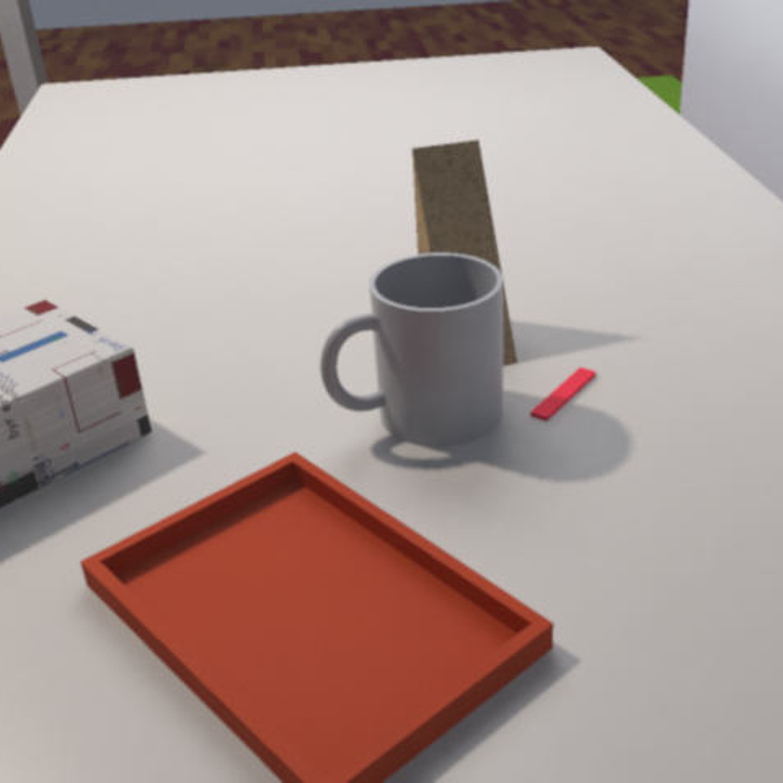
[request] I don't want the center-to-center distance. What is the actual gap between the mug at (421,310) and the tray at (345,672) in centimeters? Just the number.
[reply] 3.9
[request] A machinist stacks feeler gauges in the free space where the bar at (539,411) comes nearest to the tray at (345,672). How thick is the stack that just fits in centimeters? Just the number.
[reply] 13.8
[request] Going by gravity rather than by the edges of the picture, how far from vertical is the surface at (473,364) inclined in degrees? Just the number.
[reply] 0
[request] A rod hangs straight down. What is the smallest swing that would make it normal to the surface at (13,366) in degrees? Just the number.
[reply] 0
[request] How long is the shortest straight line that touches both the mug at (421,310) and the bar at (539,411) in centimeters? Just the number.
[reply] 1.7
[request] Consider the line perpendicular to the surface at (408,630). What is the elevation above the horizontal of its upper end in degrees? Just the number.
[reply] 90
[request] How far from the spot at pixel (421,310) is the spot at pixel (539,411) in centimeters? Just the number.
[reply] 11.6
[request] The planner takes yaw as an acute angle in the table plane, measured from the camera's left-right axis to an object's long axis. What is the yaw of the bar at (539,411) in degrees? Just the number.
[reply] 53
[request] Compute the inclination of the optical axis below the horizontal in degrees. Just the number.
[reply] 31
